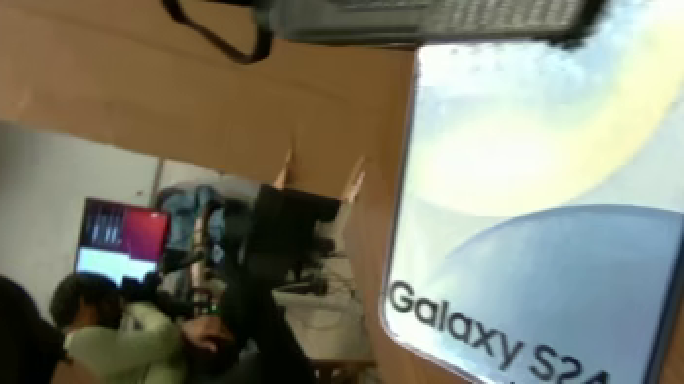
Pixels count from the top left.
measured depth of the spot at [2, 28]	77.4 cm
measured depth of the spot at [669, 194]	12.4 cm
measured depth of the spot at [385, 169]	83.2 cm
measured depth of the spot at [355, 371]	221.0 cm
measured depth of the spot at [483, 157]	15.6 cm
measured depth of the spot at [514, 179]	15.0 cm
